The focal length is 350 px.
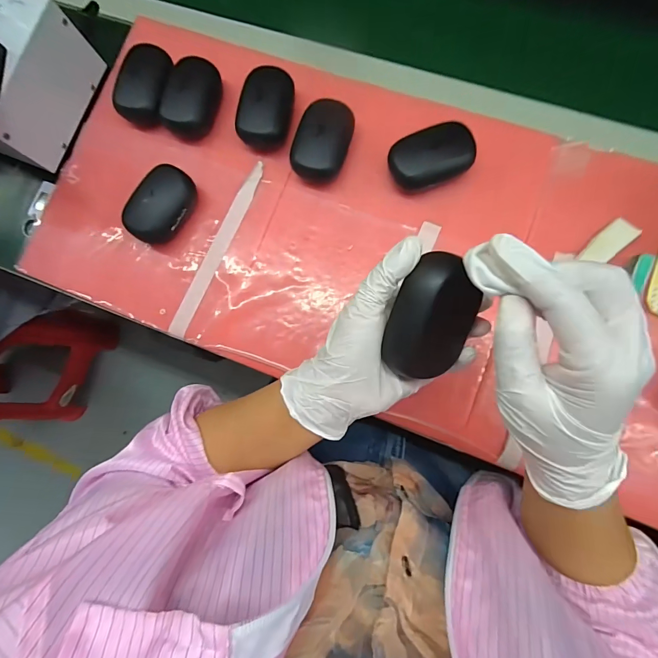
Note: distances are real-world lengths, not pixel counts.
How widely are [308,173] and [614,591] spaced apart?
437 millimetres

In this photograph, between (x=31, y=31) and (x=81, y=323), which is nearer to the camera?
(x=31, y=31)

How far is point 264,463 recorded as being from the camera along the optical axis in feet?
0.94

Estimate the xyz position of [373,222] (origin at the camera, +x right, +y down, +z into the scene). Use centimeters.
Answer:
(4.8, -11.5, 37.8)

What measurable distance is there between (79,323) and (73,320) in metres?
0.03

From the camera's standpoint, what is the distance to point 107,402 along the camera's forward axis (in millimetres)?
1232

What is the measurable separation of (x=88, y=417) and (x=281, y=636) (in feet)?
4.39

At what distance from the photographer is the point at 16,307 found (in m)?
0.85

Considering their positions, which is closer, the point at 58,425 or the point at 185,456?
the point at 185,456

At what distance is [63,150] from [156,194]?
168 millimetres

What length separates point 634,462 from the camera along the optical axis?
12.99 inches

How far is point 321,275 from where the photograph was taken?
1.236ft

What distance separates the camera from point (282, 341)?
14.65 inches

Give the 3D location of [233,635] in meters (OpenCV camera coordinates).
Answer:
(-0.035, 0.114, 0.130)

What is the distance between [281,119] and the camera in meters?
0.38

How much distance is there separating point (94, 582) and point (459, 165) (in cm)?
41.2

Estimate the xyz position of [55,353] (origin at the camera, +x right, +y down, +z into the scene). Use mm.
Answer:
(-1026, 91, 1314)

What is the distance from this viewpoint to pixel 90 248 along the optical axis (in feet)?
1.32

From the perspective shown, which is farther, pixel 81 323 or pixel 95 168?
pixel 81 323

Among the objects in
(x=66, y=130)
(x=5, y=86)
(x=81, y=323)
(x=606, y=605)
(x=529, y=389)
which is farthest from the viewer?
(x=81, y=323)

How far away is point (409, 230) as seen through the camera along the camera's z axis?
37.1cm

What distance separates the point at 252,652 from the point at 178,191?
385mm

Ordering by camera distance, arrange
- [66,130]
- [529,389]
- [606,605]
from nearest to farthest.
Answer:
[529,389]
[606,605]
[66,130]
